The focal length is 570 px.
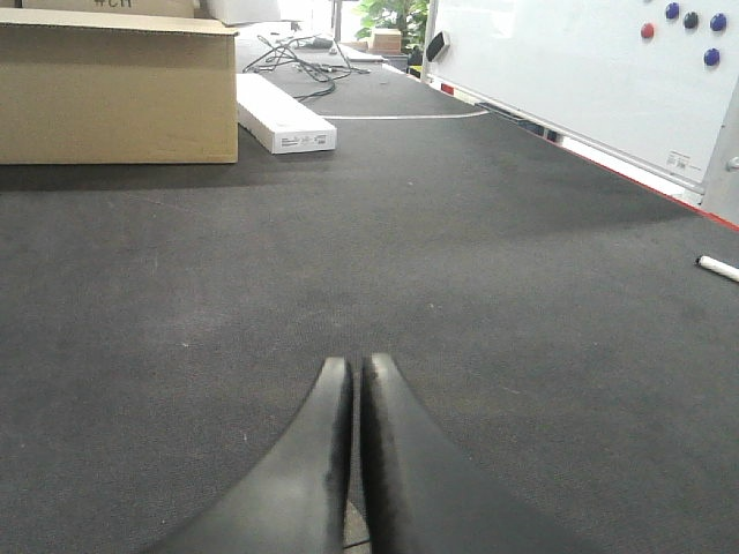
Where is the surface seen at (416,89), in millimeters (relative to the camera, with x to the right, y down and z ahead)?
(189, -511, 1799)

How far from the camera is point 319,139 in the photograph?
1.140m

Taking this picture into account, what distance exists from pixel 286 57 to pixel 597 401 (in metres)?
1.877

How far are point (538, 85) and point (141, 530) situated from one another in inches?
51.94

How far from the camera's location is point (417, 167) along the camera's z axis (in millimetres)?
1106

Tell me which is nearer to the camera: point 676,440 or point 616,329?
point 676,440

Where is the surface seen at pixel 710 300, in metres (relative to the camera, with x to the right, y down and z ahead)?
(0.442, 0.061, 0.716)

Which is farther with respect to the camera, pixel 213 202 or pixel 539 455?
pixel 213 202

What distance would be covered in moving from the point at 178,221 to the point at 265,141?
38.4 centimetres

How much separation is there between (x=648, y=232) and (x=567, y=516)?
61.3 centimetres

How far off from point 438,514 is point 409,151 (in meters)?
1.159

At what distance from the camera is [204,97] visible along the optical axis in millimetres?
976

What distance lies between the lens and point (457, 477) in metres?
0.077

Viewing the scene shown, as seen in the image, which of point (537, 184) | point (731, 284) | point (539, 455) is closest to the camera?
point (539, 455)

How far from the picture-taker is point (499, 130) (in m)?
1.397

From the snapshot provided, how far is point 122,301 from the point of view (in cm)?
61.8

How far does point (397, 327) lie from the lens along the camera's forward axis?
0.612 metres

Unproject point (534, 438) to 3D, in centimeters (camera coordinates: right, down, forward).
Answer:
(15.0, 15.7, 48.3)

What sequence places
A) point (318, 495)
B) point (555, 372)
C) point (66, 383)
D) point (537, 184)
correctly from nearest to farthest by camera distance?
point (318, 495) < point (66, 383) < point (555, 372) < point (537, 184)

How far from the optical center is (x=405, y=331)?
607 mm

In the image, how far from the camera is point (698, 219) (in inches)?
37.93

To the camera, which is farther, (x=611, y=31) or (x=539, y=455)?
(x=611, y=31)

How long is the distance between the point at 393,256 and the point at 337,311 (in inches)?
6.28
